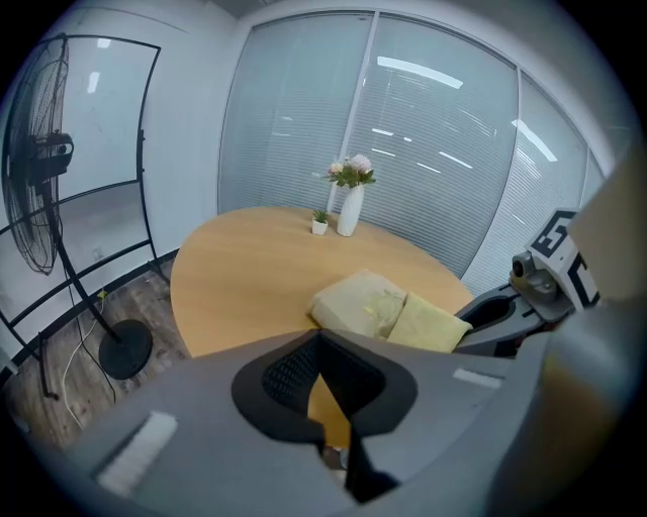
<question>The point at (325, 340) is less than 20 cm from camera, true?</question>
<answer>yep</answer>
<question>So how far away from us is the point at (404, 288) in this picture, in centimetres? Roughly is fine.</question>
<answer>It's 36 cm away.</answer>
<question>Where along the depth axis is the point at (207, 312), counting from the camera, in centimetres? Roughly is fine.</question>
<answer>Roughly 18 cm from the viewpoint.</answer>
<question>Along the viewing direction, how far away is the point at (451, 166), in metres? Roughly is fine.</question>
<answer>Somewhere near 0.67 m.</answer>
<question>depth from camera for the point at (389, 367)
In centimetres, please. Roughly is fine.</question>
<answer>Depth: 5 cm.</answer>
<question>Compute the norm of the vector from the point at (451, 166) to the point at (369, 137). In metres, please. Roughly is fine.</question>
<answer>About 0.53 m, straight-line.</answer>
